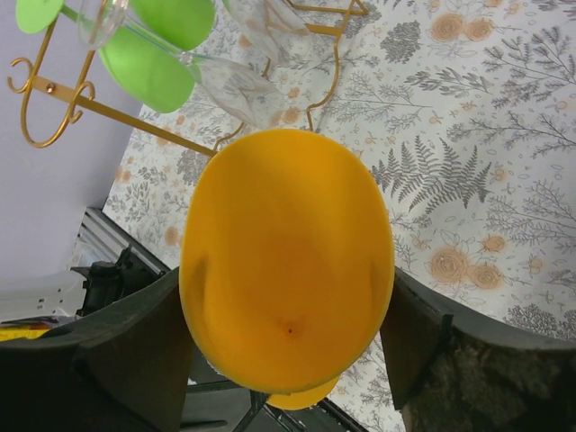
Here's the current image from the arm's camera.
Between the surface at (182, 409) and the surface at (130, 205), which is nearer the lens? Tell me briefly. The surface at (182, 409) is the nearer one.
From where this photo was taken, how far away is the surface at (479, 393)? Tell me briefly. The surface at (479, 393) sits about 6.1 cm away.
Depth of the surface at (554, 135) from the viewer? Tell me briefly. About 38.8 cm.
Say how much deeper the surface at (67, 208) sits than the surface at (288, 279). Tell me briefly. Around 71.4 cm deeper.
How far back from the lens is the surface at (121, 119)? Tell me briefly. 36.7 cm or so.
